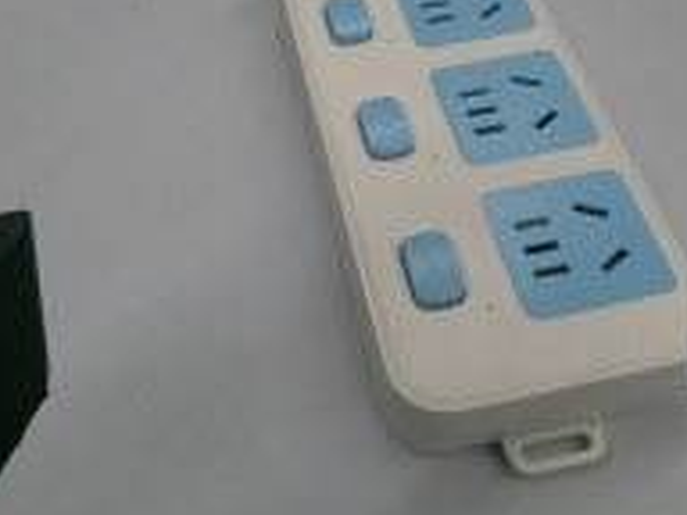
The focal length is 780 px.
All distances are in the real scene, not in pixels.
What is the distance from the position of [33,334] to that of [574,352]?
0.357ft

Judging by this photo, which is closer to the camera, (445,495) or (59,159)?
(445,495)

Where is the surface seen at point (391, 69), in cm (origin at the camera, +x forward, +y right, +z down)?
(20.4, 1.3, -5.0)

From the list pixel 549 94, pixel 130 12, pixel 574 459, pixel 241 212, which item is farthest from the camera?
pixel 130 12

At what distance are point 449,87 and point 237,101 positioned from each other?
0.072 metres

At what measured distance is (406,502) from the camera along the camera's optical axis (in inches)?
6.86

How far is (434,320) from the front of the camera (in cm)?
16.6

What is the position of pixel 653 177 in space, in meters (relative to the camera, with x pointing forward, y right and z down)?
(0.219, 0.086, -0.023)

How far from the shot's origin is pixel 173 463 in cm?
18.1

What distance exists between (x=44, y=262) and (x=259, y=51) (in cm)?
9.7

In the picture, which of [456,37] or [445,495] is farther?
[456,37]

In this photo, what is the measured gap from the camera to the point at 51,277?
0.685 ft

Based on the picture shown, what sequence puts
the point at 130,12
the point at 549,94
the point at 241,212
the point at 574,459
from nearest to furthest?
the point at 574,459 < the point at 549,94 < the point at 241,212 < the point at 130,12

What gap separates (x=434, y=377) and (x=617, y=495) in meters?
0.052

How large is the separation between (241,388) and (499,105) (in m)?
0.095

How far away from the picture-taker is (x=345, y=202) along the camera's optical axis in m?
0.184

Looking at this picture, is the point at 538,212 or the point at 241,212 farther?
the point at 241,212

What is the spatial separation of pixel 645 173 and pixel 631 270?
0.060 metres

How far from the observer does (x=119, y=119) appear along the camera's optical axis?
238mm

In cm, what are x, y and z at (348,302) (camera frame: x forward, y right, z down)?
(20.2, 0.1, 1.1)

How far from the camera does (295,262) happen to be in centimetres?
20.8

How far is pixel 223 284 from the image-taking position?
0.206 metres

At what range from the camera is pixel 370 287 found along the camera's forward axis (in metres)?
0.172
